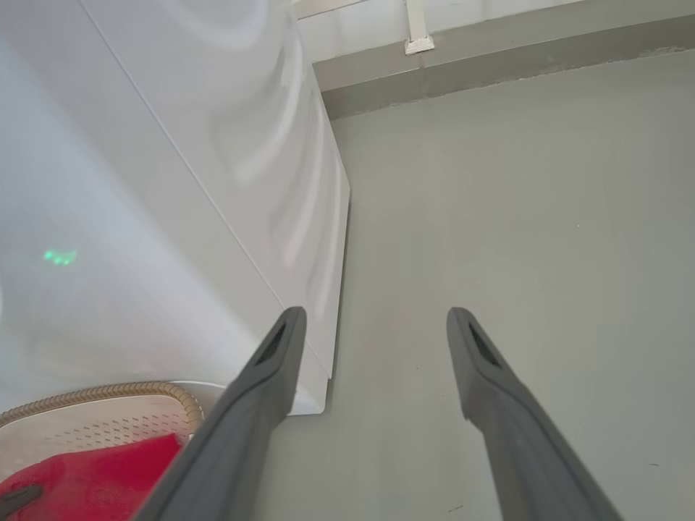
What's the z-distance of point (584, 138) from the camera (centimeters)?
58.4
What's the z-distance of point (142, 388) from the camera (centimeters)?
32.4
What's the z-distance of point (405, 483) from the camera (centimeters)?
33.2
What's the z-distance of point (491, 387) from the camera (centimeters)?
7.3
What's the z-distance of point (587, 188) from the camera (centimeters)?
51.0
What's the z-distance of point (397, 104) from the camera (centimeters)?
83.6
